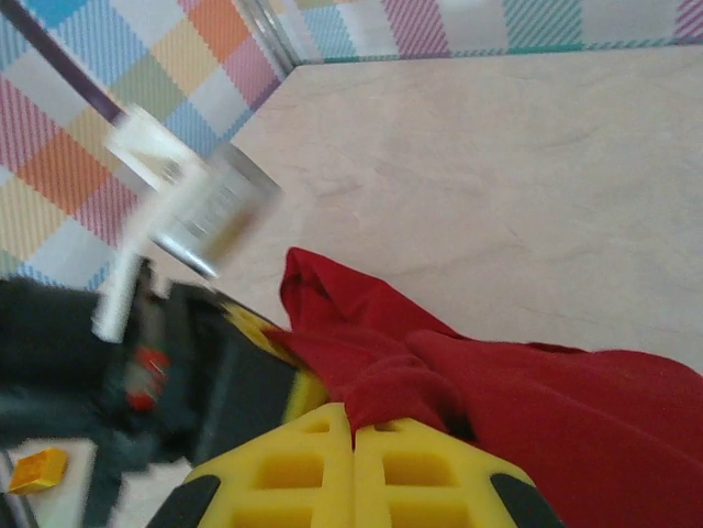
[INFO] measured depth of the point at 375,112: 23 inches.
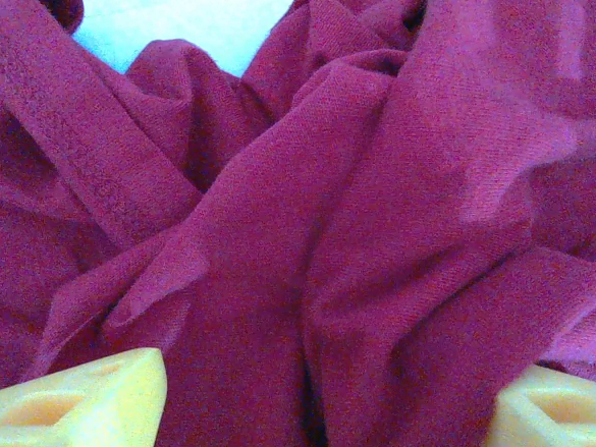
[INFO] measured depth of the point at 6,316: 5 inches.
